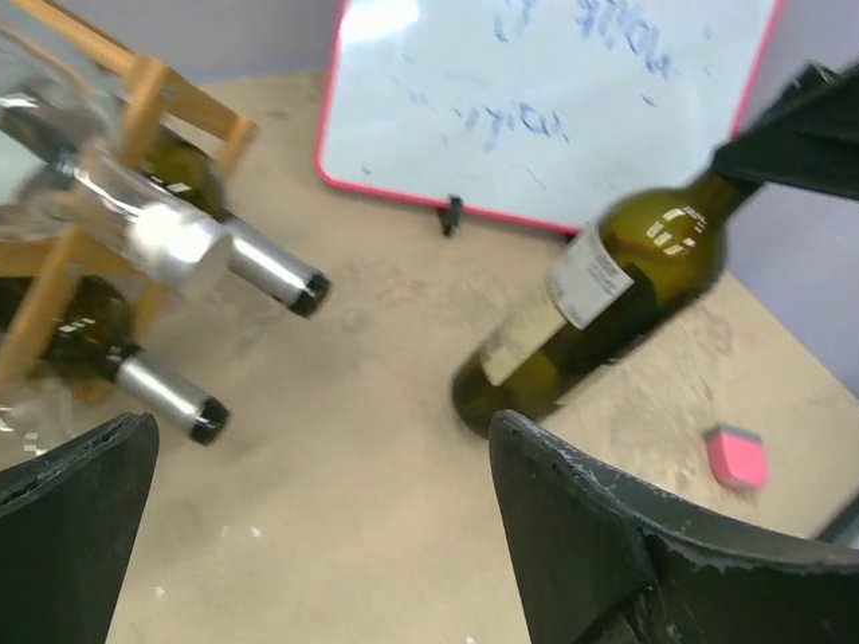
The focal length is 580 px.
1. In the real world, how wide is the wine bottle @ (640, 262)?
69 mm
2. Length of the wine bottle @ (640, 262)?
239 mm
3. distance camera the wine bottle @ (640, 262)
310 mm
